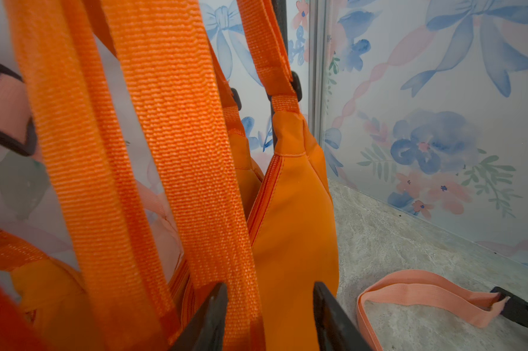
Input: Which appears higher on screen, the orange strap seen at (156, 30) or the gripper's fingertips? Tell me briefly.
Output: In the photo, the orange strap seen at (156, 30) appears higher than the gripper's fingertips.
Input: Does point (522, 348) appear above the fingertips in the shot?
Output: No.
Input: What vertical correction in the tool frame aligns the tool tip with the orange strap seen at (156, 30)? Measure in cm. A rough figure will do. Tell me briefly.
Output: That's 10 cm up, gripper frame.
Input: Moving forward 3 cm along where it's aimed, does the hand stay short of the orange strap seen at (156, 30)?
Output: No.
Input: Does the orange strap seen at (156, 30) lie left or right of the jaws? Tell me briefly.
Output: Left, that's it.
